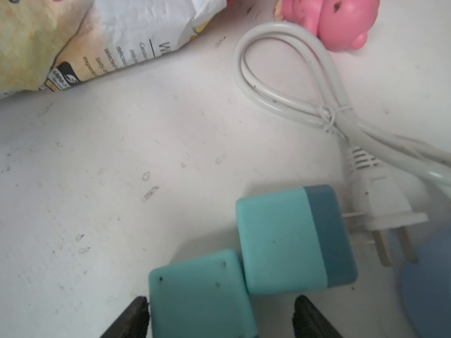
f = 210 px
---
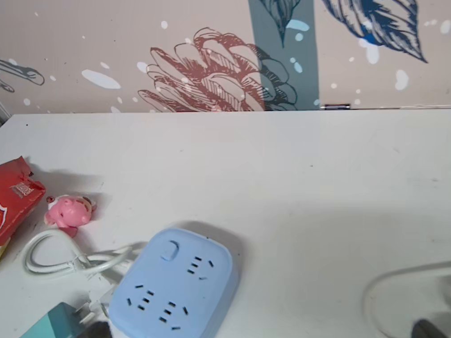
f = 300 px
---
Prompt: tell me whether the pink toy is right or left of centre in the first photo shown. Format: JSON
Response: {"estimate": "right"}

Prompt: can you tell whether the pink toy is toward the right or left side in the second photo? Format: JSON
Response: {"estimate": "left"}

